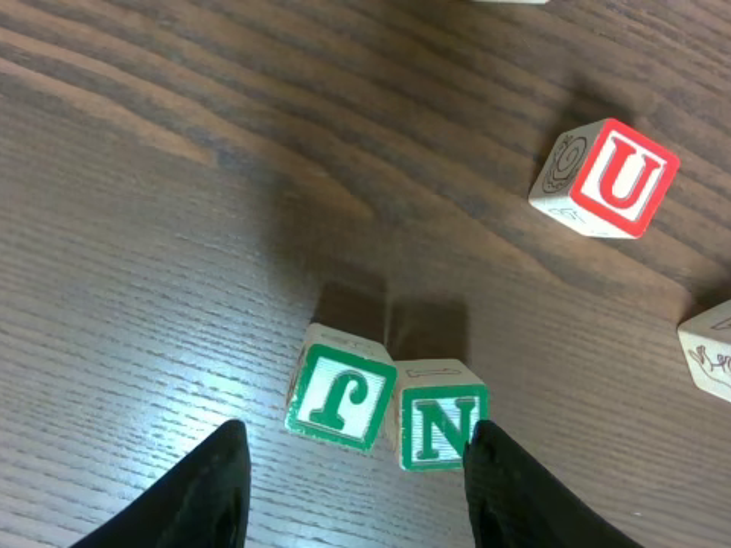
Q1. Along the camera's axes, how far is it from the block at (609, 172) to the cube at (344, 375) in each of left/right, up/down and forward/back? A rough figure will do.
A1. left 0.09 metres, then down 0.07 metres, then back 0.00 metres

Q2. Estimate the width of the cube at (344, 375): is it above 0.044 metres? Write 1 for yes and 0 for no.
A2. 0

